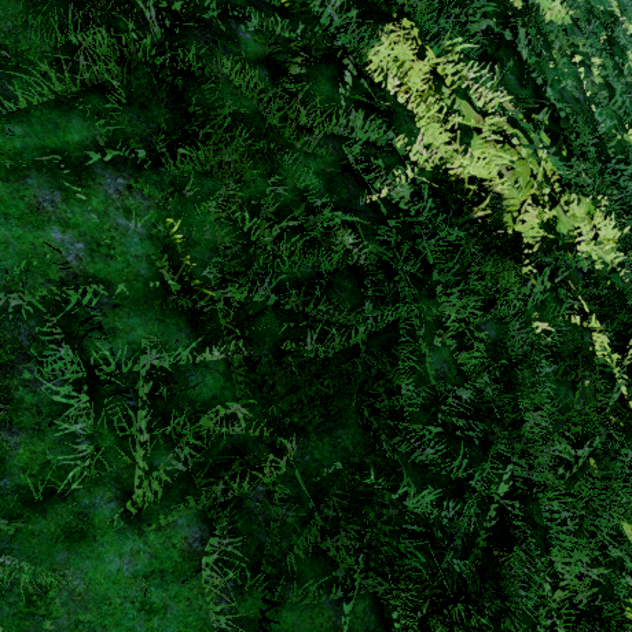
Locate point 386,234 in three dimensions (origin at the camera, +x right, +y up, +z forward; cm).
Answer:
(75, 86, 445)

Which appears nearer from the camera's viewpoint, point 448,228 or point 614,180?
point 448,228

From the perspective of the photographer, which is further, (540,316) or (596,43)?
(596,43)

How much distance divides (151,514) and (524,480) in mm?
3466

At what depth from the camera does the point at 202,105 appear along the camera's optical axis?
390 centimetres

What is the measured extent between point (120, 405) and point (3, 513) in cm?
79

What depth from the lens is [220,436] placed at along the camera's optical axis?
334 centimetres

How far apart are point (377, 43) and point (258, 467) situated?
467 centimetres

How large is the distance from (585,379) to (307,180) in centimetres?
416

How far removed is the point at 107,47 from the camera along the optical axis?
365 centimetres

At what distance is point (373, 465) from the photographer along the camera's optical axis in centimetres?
379

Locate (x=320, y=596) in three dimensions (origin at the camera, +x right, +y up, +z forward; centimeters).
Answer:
(5, -204, 338)

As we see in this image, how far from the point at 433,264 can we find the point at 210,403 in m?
2.72

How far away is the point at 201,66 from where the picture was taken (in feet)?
12.9

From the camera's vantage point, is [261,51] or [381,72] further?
[381,72]

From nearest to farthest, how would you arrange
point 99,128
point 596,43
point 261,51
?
1. point 99,128
2. point 261,51
3. point 596,43

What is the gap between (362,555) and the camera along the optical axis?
3.50 metres

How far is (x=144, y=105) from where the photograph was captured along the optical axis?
368cm

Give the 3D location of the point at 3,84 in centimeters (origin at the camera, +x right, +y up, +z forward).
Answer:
(-223, 168, 327)

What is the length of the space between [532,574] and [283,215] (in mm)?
4029

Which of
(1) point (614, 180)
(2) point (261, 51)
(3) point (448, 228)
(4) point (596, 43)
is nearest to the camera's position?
(2) point (261, 51)

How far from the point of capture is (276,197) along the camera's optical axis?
13.1 ft

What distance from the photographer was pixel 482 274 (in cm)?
469
